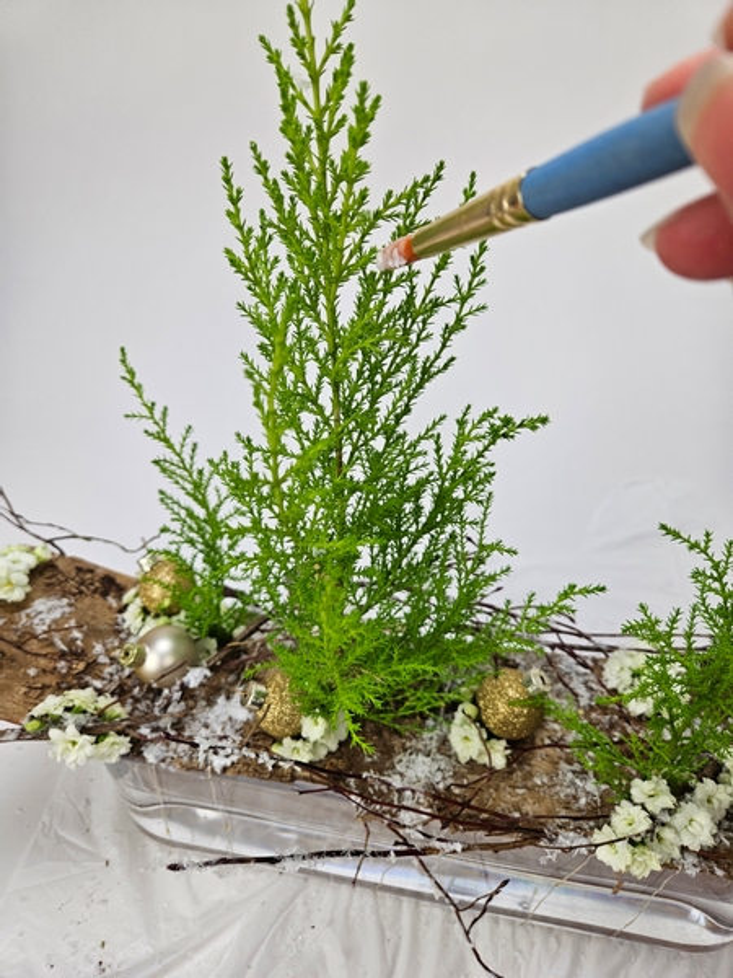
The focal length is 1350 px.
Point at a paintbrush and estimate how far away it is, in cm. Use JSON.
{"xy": [556, 188], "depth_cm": 32.1}
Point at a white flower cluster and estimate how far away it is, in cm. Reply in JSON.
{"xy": [77, 718], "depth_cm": 47.5}
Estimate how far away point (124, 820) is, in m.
0.54
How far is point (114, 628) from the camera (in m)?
0.53
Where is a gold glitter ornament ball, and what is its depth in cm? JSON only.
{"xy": [505, 708], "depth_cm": 47.2}
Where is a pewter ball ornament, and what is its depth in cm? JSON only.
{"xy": [160, 656], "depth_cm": 49.1}
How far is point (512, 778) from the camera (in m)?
0.47
